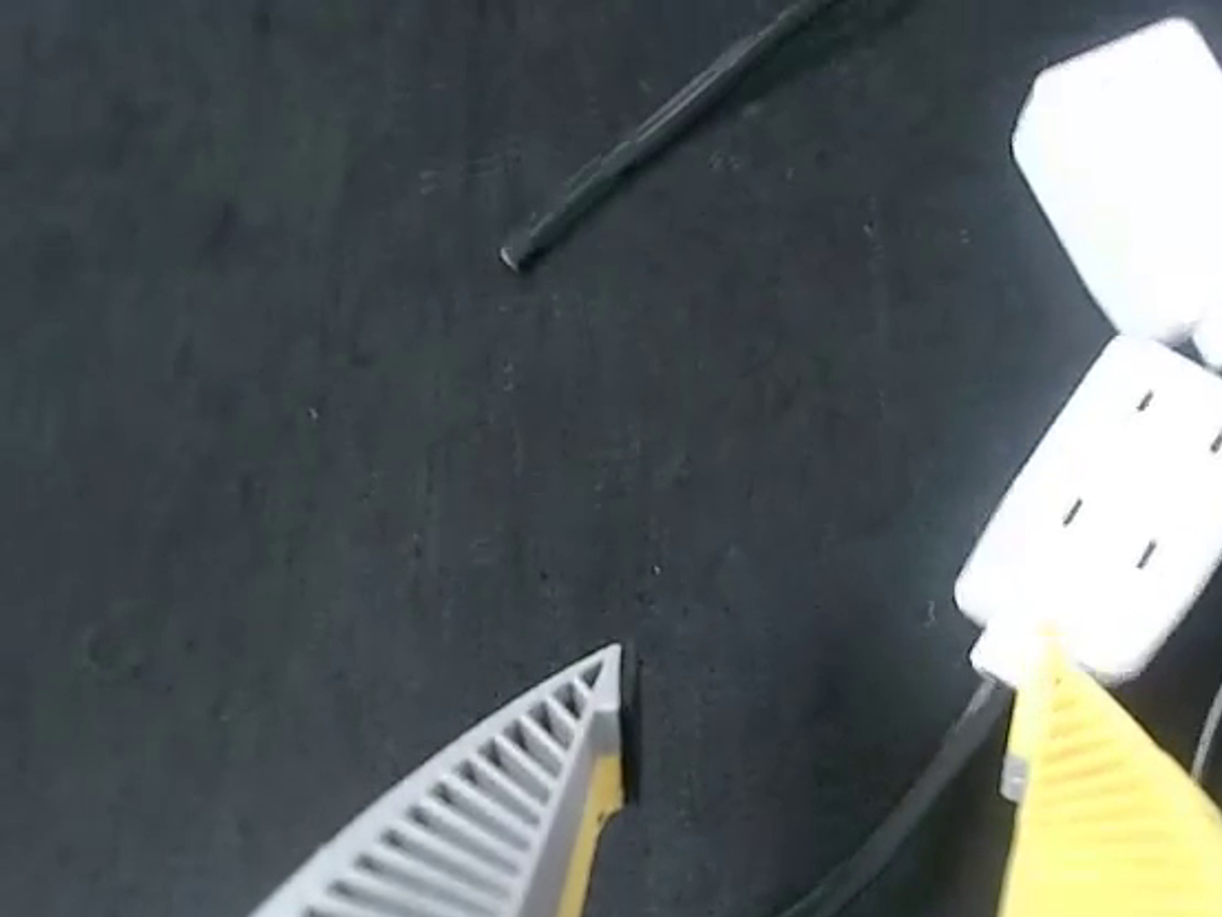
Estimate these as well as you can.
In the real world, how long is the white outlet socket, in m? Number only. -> 0.058
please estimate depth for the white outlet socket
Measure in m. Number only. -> 0.151
